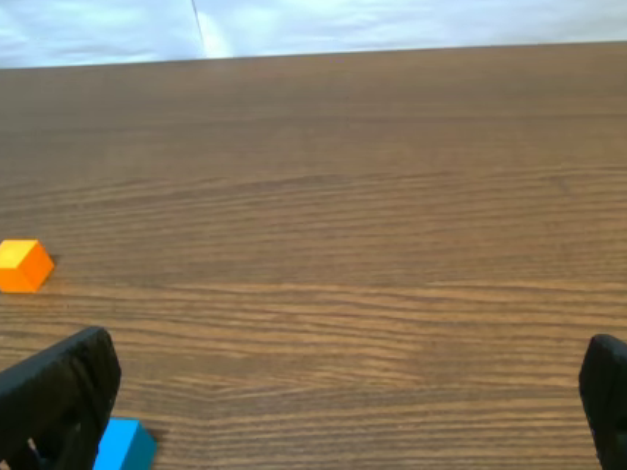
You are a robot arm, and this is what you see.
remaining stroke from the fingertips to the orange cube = 18.8 cm
